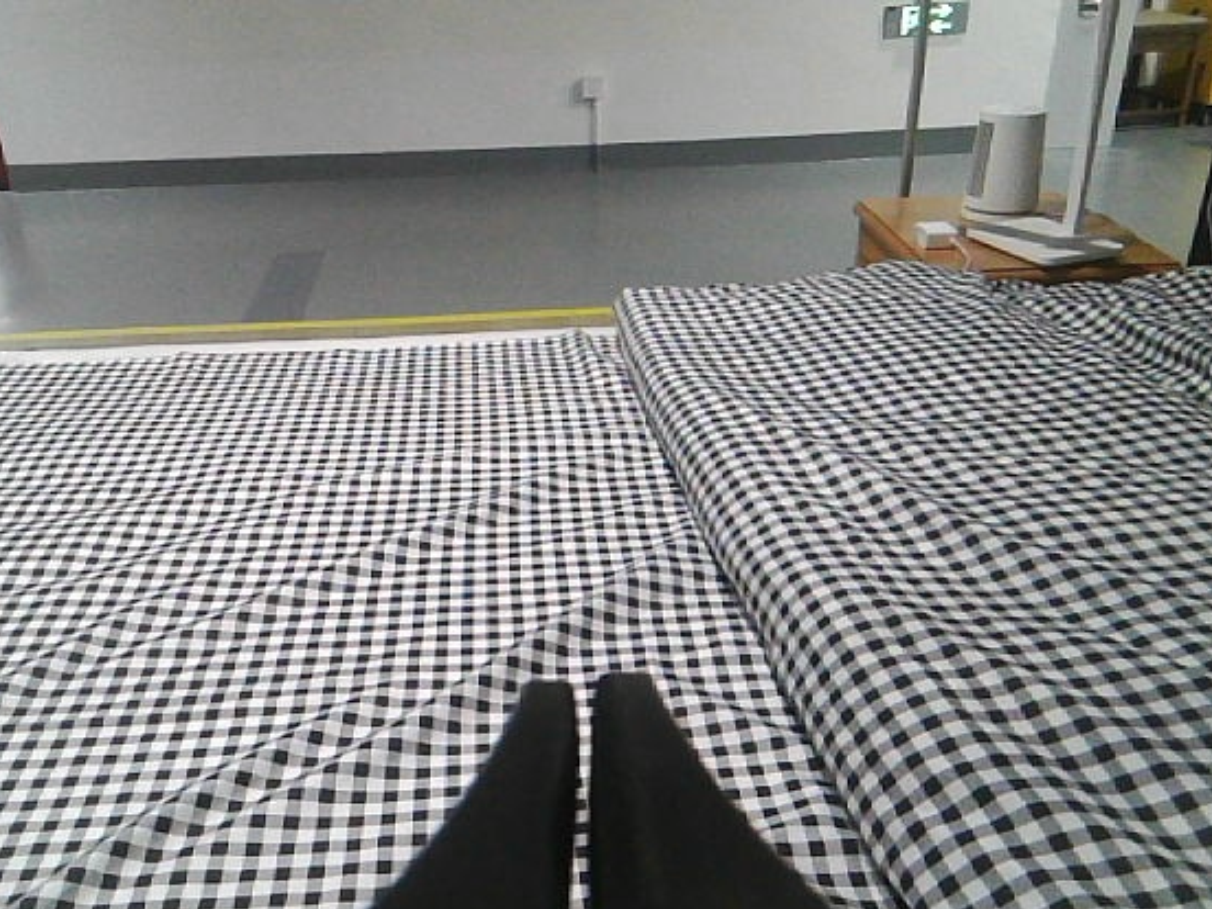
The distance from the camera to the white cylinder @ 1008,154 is 1896 millimetres.
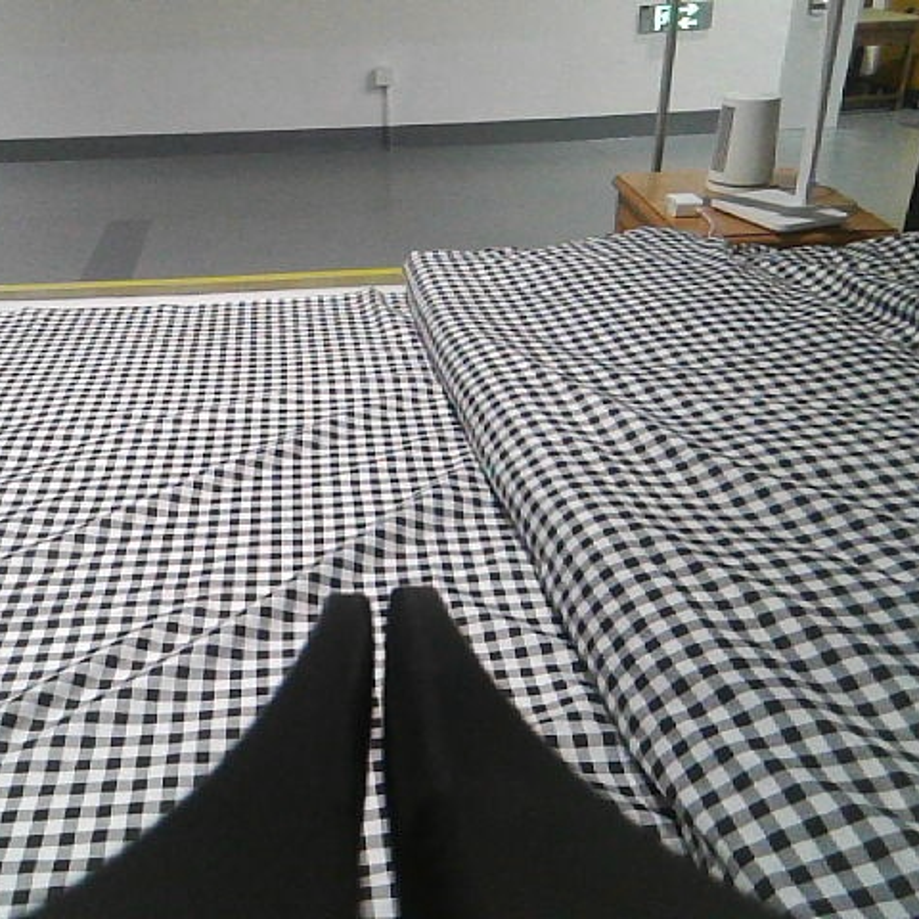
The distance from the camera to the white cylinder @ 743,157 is 1916 millimetres.
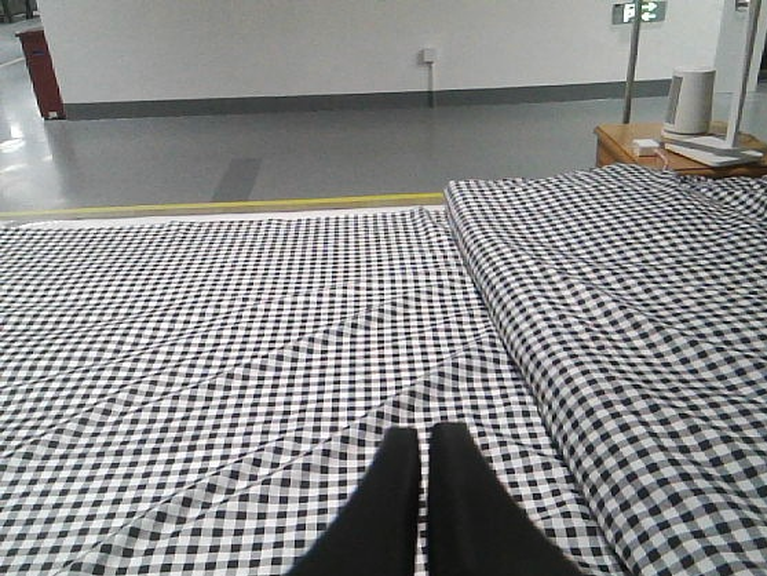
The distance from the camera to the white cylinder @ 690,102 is 1901 millimetres.
